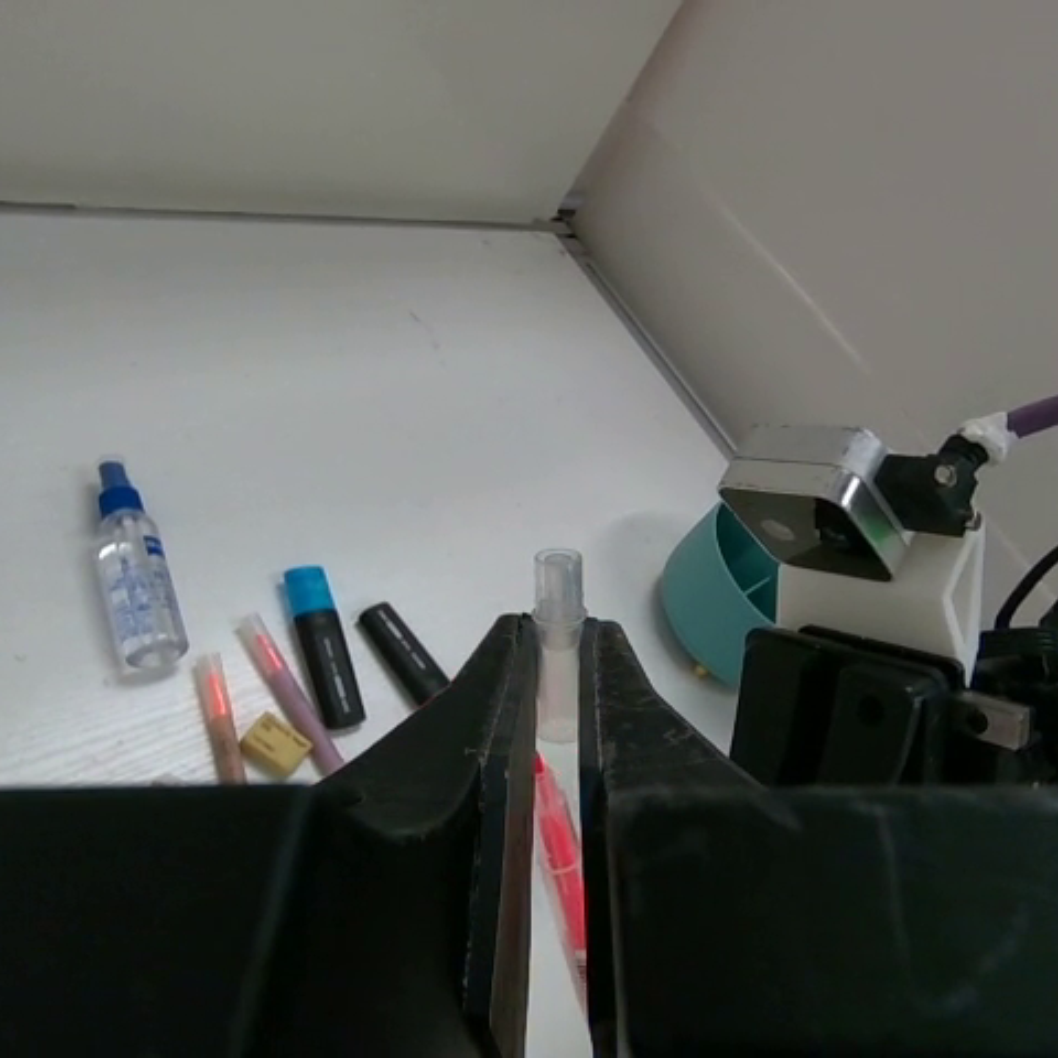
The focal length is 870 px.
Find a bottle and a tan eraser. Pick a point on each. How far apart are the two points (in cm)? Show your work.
Bottle: pixel (139, 596), depth: about 45.6 cm
Tan eraser: pixel (272, 743), depth: about 46.5 cm
Gap across the image: about 10.5 cm
Depth gap = 46.5 - 45.6 = 0.9 cm
Total distance = sqrt(gap across the image^2 + depth gap^2) = sqrt(10.5^2 + 0.9^2) = 10.5 cm
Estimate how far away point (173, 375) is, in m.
0.58
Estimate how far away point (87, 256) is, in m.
0.60
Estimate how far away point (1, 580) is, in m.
0.45
